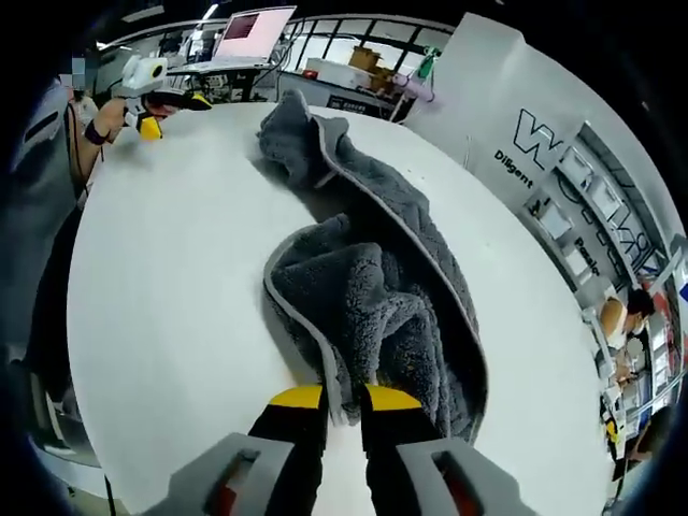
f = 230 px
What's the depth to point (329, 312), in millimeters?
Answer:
141 millimetres.
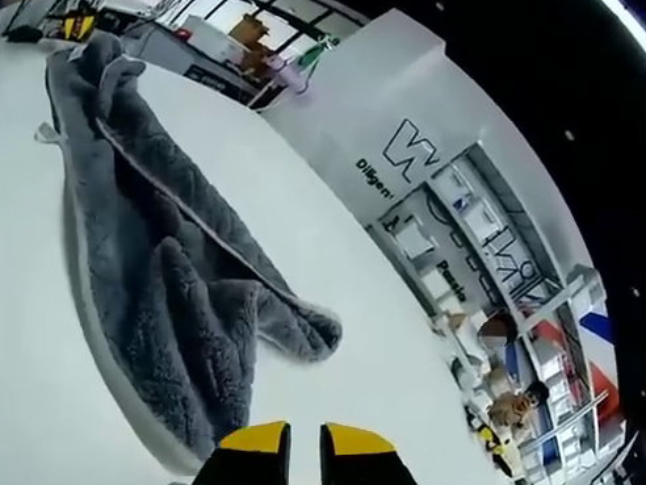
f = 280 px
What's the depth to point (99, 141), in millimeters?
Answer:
210 millimetres.
